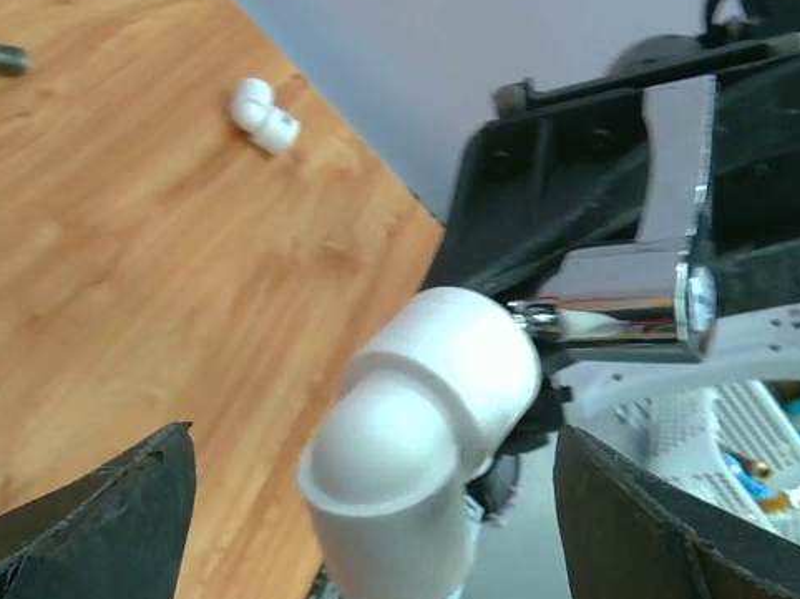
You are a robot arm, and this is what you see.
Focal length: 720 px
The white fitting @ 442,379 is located 19 millimetres from the end effector's fingertips.
